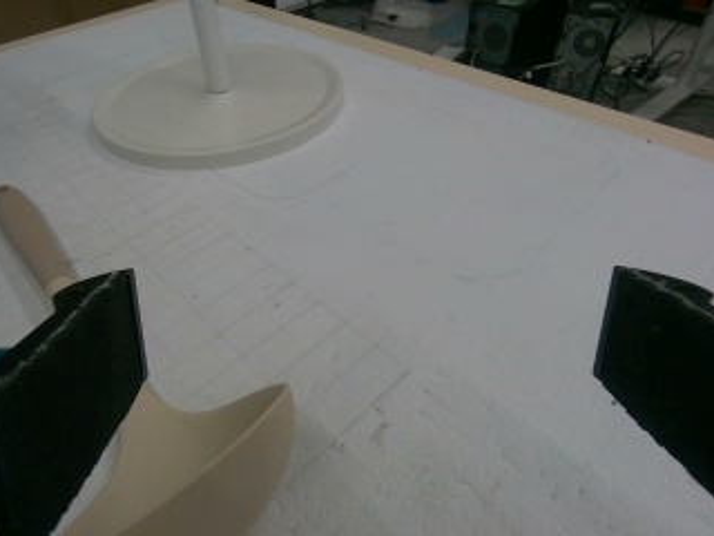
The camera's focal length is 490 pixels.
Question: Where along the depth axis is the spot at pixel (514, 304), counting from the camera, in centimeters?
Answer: Maybe 24.2 cm.

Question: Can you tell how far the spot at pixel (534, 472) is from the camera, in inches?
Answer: I'd say 7.2 in.

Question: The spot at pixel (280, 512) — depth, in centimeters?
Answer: The camera is 17.1 cm from the spot at pixel (280, 512).

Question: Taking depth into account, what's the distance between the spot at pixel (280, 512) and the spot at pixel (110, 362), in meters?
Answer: That's roughly 0.120 m.

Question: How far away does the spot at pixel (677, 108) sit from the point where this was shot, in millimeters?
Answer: About 1864 mm from the camera.

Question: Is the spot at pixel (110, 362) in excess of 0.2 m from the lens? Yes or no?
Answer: No

